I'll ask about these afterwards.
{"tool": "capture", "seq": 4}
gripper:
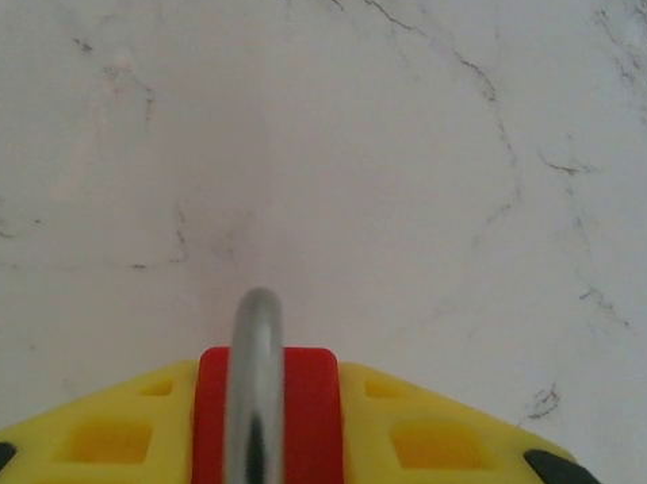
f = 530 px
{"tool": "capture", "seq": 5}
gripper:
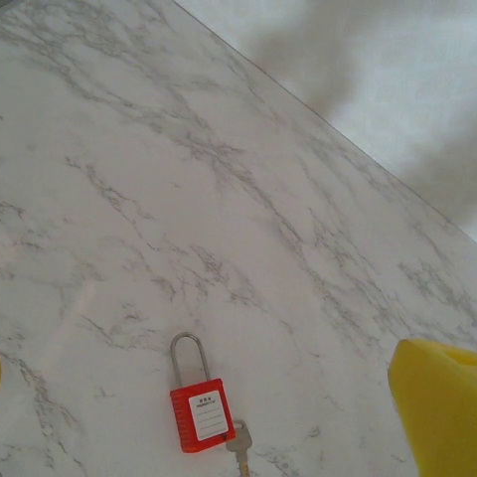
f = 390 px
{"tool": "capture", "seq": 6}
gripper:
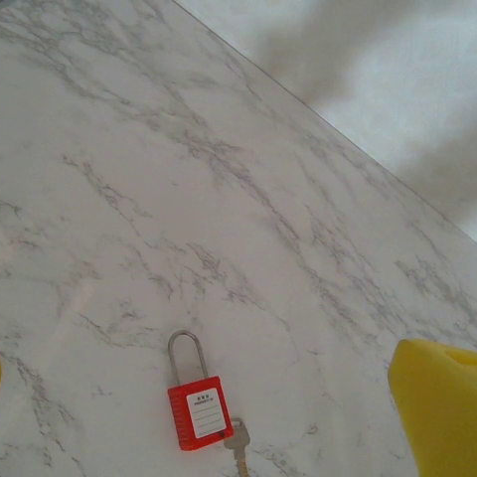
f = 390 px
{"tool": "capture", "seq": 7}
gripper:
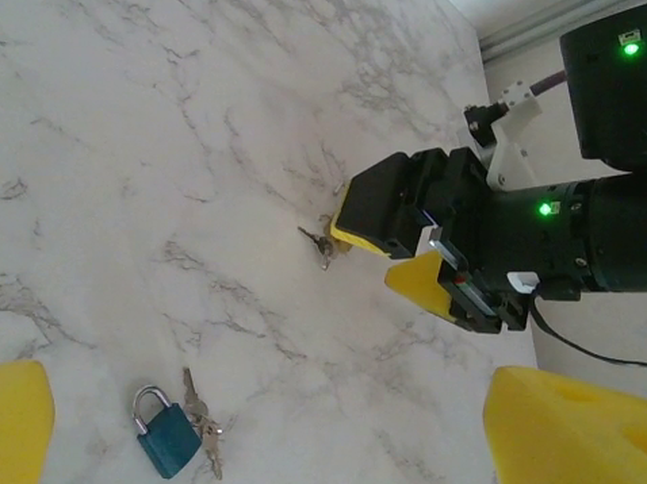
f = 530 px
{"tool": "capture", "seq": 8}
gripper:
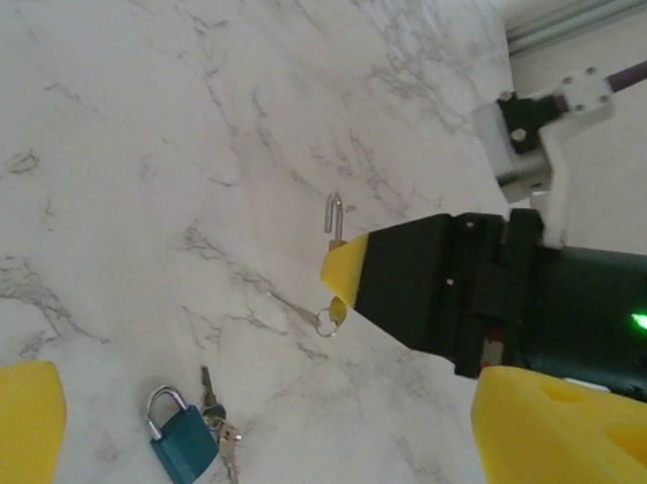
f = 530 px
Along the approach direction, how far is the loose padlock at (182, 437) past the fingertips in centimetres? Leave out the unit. 8.1
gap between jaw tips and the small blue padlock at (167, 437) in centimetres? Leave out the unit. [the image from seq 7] 17.0
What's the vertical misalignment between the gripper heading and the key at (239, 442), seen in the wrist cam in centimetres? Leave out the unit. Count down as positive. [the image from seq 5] +22.6
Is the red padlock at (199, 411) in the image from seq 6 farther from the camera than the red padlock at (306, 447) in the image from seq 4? yep
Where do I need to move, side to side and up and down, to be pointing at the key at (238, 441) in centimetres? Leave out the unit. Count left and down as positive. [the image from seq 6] (-3.6, +22.6)
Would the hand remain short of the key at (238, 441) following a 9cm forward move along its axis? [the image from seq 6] yep
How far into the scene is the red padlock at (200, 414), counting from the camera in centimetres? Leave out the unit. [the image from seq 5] 28.8
